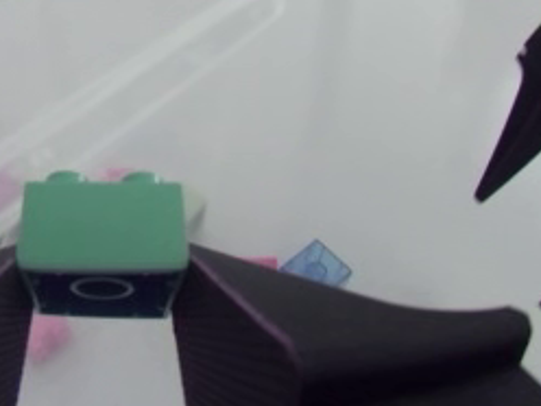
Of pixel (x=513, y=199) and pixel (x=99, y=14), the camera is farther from pixel (x=513, y=199).
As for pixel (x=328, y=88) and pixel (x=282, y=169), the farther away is pixel (x=328, y=88).
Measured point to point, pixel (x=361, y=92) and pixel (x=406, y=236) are 152 mm apart.
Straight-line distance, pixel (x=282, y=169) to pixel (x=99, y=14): 170 mm.
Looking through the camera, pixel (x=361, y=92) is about 432 mm away.
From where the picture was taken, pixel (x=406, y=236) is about 339 mm away.
